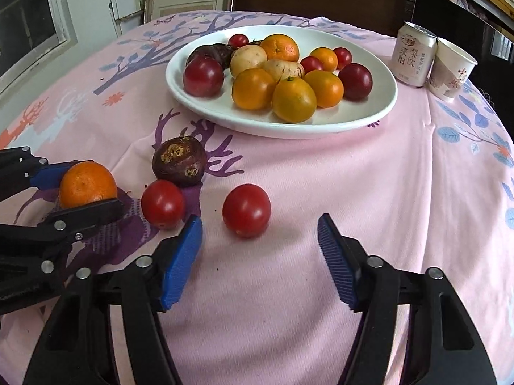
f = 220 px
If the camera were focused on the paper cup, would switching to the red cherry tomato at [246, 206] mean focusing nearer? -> Yes
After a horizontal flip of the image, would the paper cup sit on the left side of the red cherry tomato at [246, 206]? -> Yes
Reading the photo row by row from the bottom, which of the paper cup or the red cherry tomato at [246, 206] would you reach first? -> The red cherry tomato
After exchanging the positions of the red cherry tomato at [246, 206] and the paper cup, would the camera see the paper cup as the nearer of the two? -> Yes
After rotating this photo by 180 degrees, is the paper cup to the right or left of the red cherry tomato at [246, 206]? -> Left
